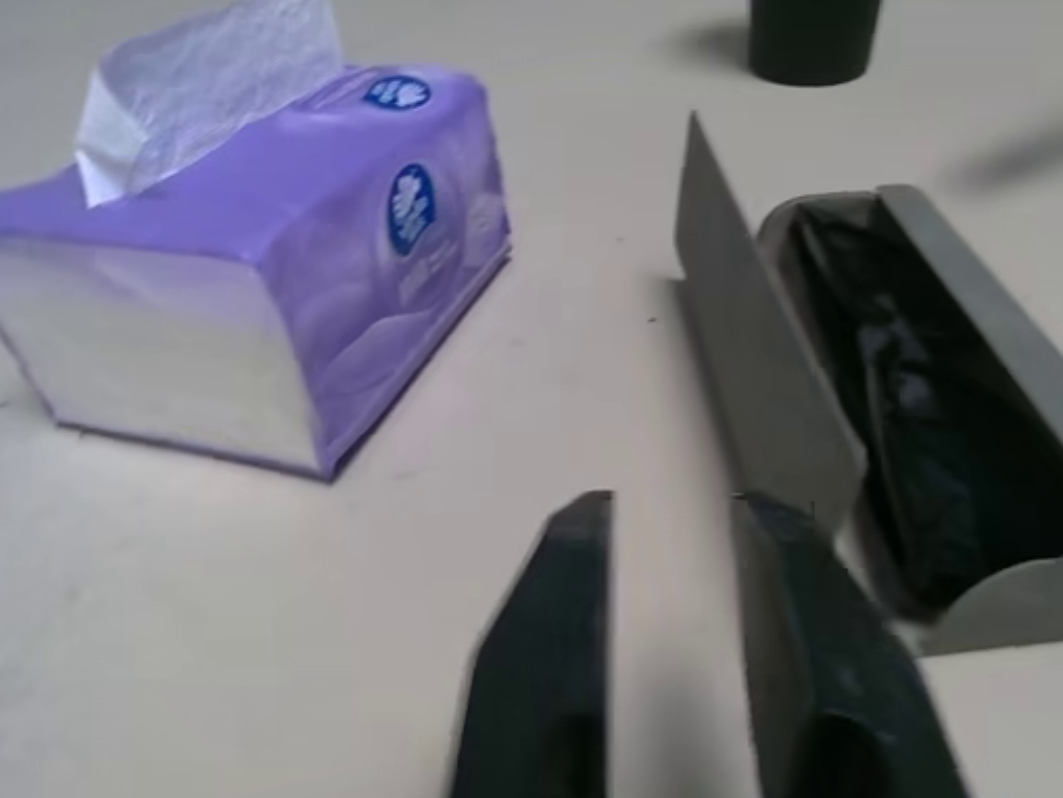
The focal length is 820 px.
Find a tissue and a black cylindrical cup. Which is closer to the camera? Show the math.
Tissue: pixel (176, 90), depth ≈ 20.5 cm
Black cylindrical cup: pixel (811, 13), depth ≈ 38.4 cm
Compare the depths: 20.5 < 38.4
Closer: tissue
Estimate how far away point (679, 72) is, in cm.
43.2
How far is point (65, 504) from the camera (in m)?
0.213
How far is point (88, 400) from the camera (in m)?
0.222
